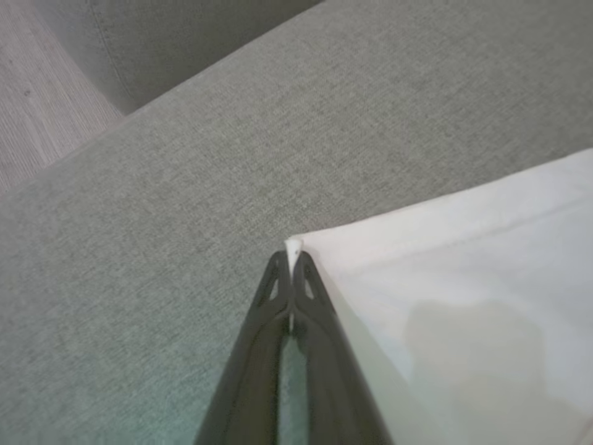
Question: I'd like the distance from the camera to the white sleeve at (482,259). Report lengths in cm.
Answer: around 10.6 cm

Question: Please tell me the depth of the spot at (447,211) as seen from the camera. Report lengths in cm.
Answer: around 11.1 cm

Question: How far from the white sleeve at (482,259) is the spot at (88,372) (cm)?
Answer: around 14.1 cm

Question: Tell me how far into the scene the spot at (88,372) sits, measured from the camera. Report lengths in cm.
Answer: around 9.6 cm

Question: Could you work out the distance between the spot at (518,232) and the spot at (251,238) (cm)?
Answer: around 9.6 cm

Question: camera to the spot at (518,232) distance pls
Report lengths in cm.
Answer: around 10.8 cm

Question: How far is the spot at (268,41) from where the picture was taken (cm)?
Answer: around 14.3 cm

